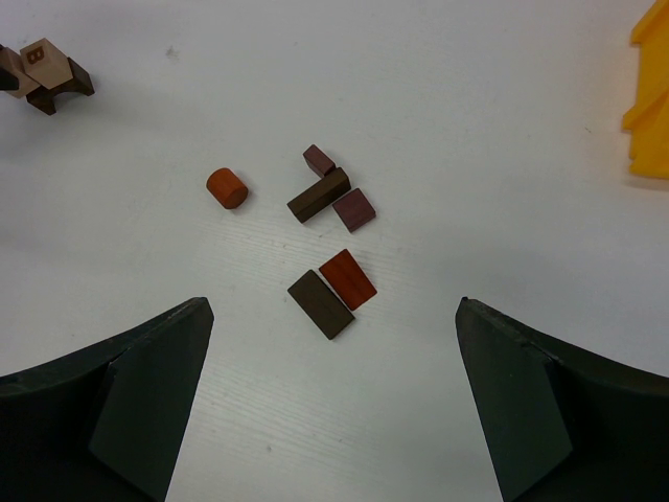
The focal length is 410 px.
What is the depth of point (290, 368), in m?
0.37
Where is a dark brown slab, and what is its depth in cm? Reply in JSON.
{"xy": [317, 198], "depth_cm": 36.6}
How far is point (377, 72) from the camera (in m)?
0.41
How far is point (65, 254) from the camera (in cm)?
42.2
